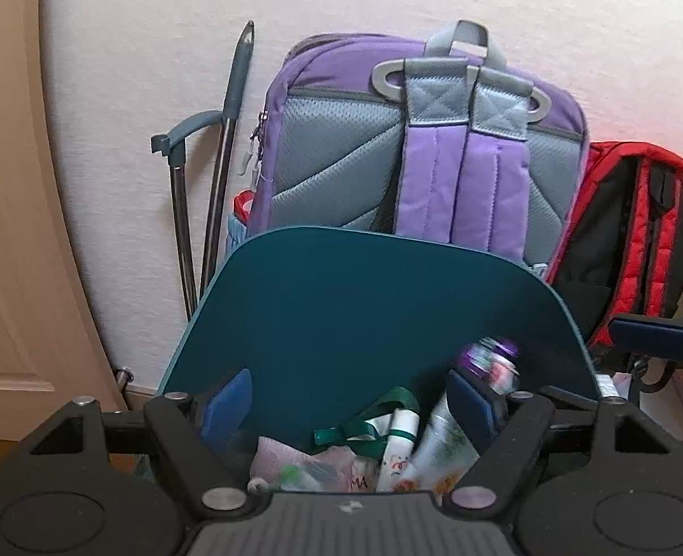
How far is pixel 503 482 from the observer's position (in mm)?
62

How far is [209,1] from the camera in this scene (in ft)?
1.306

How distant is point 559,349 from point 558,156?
0.183 m

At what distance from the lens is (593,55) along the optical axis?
1.353 ft

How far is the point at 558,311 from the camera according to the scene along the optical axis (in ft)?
0.825

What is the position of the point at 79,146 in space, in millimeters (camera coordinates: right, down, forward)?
(-372, -183, 500)

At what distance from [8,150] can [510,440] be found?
57.5 cm

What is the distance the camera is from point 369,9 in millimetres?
407

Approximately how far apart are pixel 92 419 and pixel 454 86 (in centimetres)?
31.1

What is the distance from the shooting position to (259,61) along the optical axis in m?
0.444

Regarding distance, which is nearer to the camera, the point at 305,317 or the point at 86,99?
the point at 305,317

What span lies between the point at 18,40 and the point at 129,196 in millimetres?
285

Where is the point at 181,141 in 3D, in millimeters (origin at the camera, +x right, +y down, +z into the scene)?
(-176, -149, 428)

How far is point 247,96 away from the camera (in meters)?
0.465

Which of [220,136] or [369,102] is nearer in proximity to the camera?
[369,102]

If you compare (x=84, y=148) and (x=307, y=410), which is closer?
(x=307, y=410)

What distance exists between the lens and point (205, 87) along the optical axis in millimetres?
463
